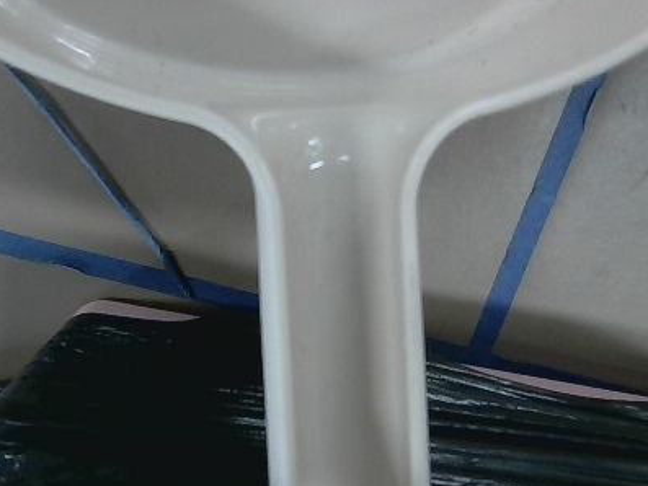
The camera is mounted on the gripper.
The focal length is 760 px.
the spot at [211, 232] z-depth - 28.5 centimetres.
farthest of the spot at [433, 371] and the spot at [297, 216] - The spot at [433, 371].
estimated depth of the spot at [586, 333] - 30.5 centimetres.
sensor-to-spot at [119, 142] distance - 27.2 centimetres.
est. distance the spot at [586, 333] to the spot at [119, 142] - 19.5 centimetres.
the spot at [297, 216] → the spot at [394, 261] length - 2.0 centimetres.
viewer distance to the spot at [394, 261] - 14.2 centimetres.
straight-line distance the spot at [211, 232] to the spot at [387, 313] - 15.5 centimetres.
